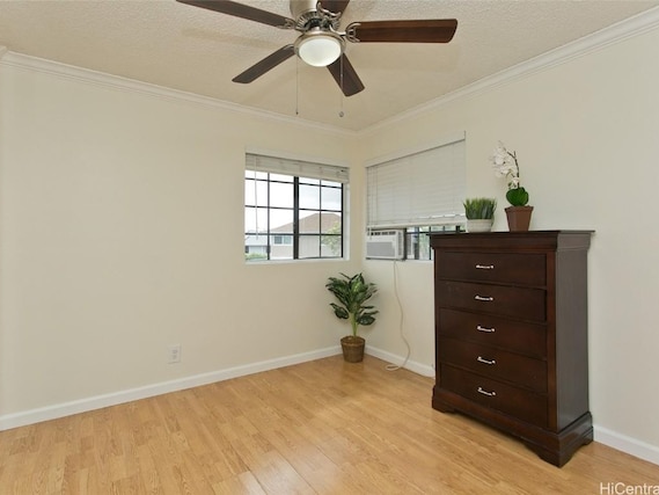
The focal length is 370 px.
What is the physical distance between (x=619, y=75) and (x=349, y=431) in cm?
259

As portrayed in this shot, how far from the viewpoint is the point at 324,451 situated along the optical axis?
2060mm

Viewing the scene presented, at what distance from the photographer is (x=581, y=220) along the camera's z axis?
88.3 inches

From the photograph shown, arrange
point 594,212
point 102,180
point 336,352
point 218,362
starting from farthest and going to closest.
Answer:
point 336,352, point 218,362, point 102,180, point 594,212

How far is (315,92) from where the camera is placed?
286 cm

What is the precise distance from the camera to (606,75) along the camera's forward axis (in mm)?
2138

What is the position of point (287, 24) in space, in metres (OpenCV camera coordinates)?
(-0.18, -0.95, 1.58)

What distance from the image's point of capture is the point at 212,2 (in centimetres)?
139

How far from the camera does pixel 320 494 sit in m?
1.71

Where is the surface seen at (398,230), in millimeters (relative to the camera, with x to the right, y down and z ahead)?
(660, -165, 3508)

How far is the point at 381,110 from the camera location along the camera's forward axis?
328 centimetres

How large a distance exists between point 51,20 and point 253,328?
8.15 ft

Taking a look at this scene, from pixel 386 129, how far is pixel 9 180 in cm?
296

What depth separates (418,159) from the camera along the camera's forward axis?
3.29 m

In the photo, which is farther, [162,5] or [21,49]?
[21,49]

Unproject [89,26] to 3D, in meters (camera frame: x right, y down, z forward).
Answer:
(-1.32, -1.22, 2.01)

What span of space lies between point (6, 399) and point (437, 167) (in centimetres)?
348

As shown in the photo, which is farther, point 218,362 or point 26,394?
point 218,362

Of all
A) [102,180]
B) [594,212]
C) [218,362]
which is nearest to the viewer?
[594,212]

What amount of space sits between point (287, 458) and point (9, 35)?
2862 millimetres

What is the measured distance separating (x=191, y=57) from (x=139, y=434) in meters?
2.37

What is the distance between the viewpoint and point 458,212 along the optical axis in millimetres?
2972
